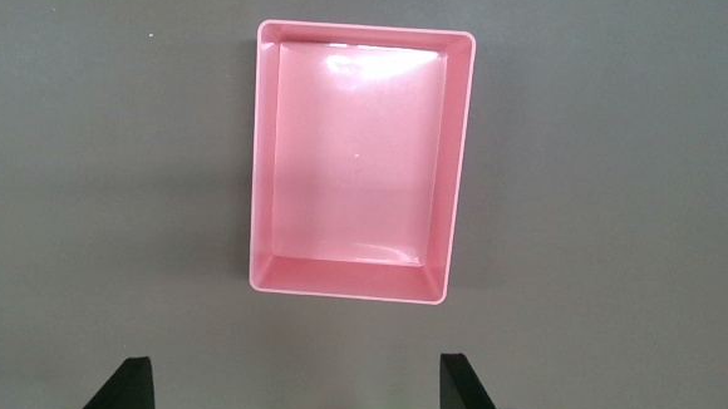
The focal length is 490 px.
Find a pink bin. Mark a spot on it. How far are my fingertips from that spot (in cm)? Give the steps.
Where the fingertips would meet: pixel (297, 363), depth ≈ 16.4 cm
Pink bin: pixel (357, 277), depth ≈ 64.8 cm
Forward = object depth - fingertip depth = 64.8 - 16.4 = 48.4 cm
Right of the fingertips ≈ 4.8 cm
Down from the fingertips ≈ 6.2 cm
Total distance = √(forward² + right² + down²) = √(48.4² + 4.8² + 6.2²) = 49.0 cm
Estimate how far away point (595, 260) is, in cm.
67.3
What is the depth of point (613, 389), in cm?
71.1
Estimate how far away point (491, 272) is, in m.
0.685
